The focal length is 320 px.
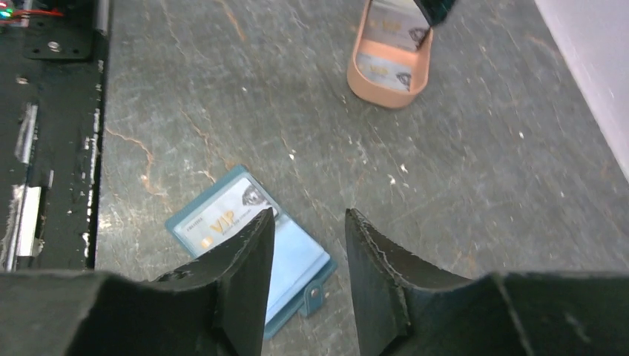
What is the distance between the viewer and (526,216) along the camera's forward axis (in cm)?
41.6

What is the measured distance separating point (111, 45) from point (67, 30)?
0.153 feet

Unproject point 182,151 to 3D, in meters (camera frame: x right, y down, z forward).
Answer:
(-0.149, -0.032, 0.367)

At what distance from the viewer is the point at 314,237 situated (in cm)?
35.7

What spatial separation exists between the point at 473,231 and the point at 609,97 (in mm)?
354

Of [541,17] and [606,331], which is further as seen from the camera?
[541,17]

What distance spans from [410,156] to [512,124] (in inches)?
7.21

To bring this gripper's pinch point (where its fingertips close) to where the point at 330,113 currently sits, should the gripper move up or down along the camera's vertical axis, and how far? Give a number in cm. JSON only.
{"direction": "up", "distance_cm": 10.2}

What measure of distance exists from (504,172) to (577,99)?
220 mm

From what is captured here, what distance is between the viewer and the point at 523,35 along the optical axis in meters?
0.548

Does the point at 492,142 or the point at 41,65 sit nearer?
the point at 41,65

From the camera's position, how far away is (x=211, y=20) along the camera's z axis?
44.2 centimetres

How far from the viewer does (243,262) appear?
0.279ft

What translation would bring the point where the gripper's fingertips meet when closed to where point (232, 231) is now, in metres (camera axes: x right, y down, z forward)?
(-0.081, 0.038, 0.181)

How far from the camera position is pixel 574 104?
0.509m

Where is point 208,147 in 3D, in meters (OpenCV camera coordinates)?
(-0.122, -0.037, 0.374)

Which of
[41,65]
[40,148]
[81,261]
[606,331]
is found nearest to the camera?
[606,331]

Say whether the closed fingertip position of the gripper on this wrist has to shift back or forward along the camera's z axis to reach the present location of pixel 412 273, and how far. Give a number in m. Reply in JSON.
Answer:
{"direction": "back", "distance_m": 0.075}

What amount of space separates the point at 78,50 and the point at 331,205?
13.85 inches

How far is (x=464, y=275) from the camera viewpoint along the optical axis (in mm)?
371

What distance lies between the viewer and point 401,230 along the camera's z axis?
378 millimetres

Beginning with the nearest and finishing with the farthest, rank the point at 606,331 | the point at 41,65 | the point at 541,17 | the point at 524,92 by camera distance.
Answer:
the point at 606,331 → the point at 41,65 → the point at 524,92 → the point at 541,17

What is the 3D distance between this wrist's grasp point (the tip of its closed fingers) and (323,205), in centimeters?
22.4

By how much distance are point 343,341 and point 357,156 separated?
210 millimetres

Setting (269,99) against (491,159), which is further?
(491,159)

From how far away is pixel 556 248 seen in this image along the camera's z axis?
40.7 centimetres

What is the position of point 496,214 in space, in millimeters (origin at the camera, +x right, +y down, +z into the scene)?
(235, 46, 409)
